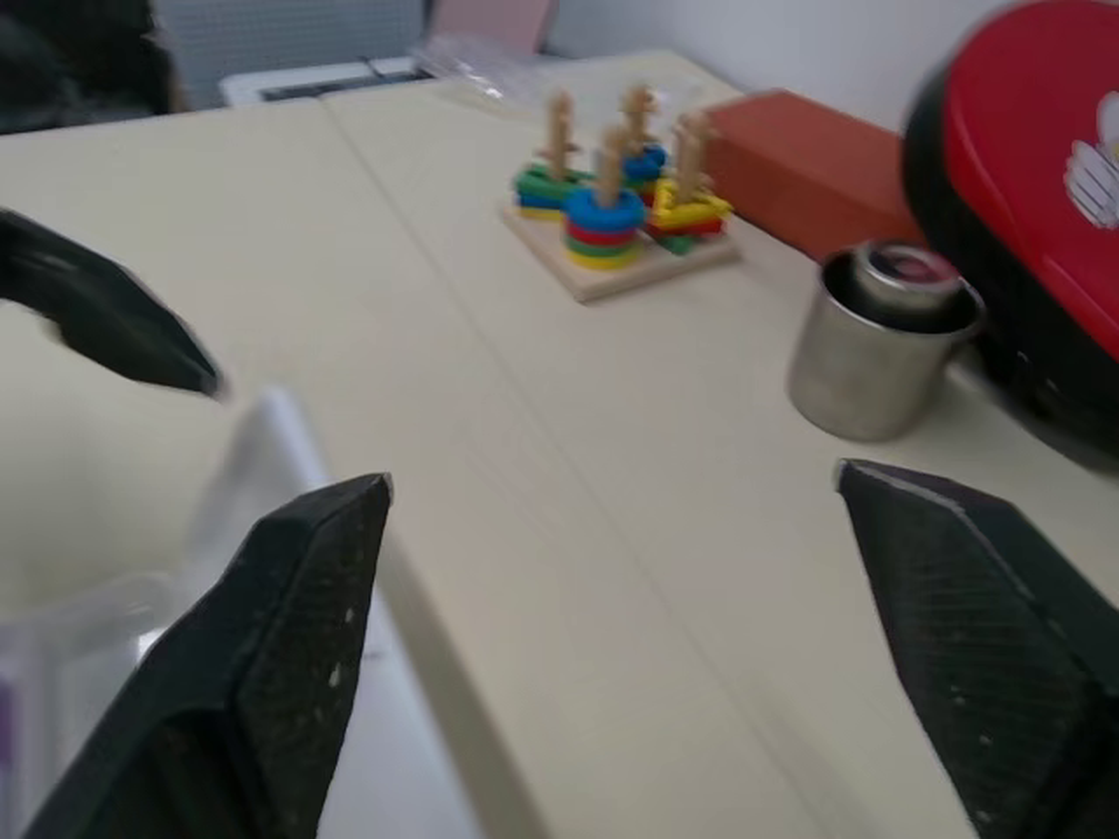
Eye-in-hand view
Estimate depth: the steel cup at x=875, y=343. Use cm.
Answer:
About 31.9 cm
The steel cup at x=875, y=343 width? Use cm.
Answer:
About 7.2 cm
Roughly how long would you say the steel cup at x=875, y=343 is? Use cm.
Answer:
About 10.2 cm
